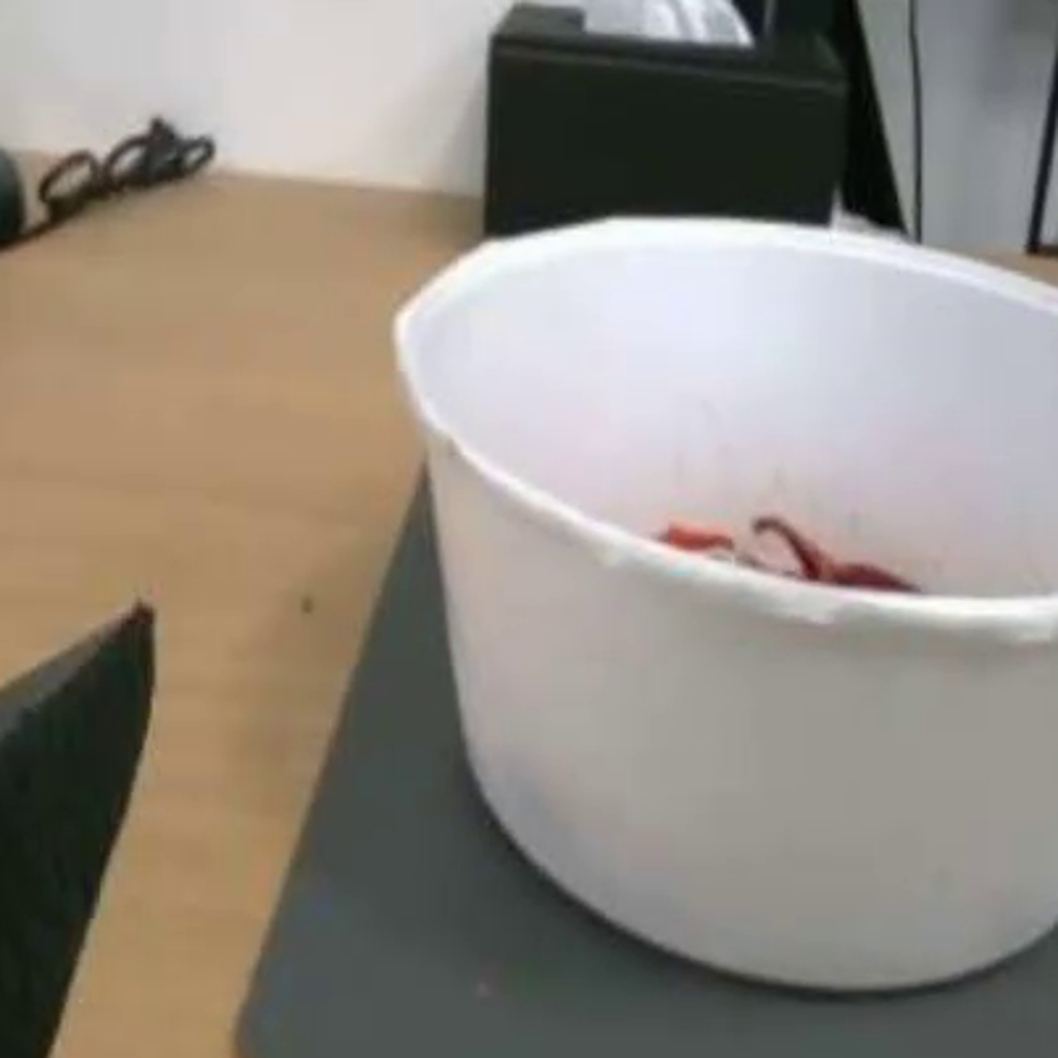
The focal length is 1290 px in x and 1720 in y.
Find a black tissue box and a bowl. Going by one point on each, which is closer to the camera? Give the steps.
Black tissue box: pixel (606, 125), depth: about 72.4 cm
Bowl: pixel (819, 788), depth: about 28.6 cm
Depths: 28.6 < 72.4
Answer: bowl
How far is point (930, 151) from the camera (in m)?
3.025
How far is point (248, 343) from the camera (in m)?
0.636
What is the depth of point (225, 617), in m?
0.445
